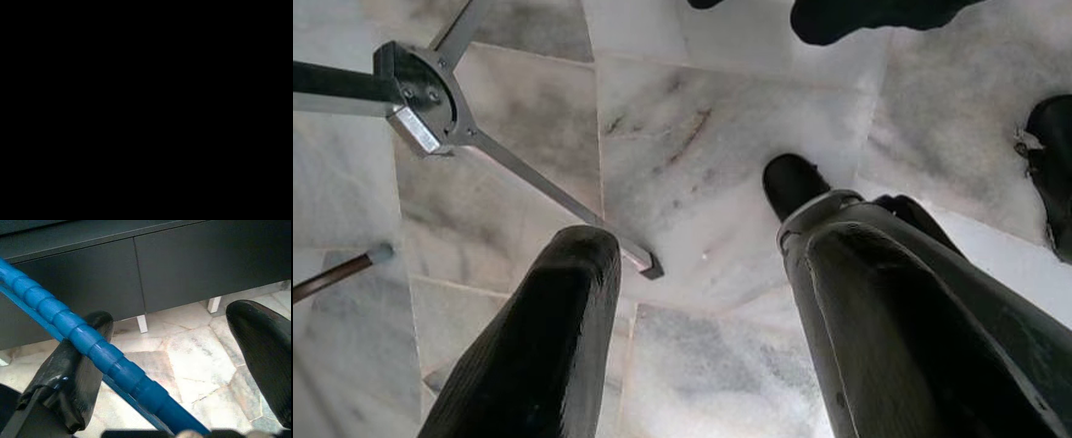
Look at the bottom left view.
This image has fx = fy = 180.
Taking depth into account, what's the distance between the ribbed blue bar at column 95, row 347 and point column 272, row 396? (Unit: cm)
7.1 centimetres
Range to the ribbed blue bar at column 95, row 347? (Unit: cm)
6.2 centimetres
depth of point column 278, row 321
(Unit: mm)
69 millimetres
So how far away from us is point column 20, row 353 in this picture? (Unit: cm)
104.6 centimetres
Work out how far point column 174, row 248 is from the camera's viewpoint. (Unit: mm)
548 millimetres
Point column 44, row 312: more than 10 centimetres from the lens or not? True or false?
false
